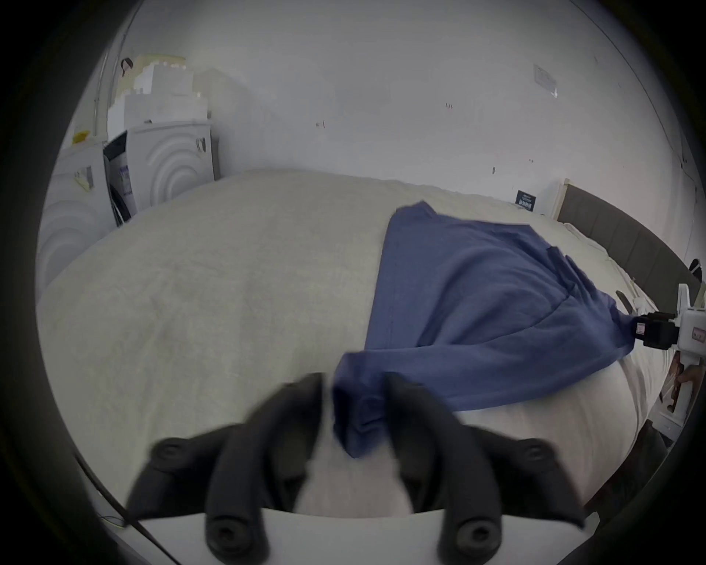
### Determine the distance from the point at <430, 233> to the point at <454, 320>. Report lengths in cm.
19.1 cm

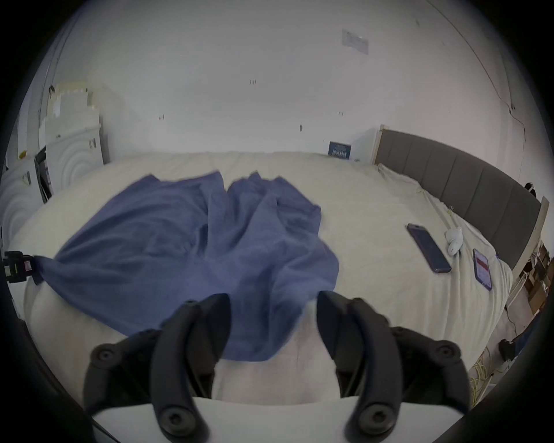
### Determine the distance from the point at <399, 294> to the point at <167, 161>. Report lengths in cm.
95.7 cm

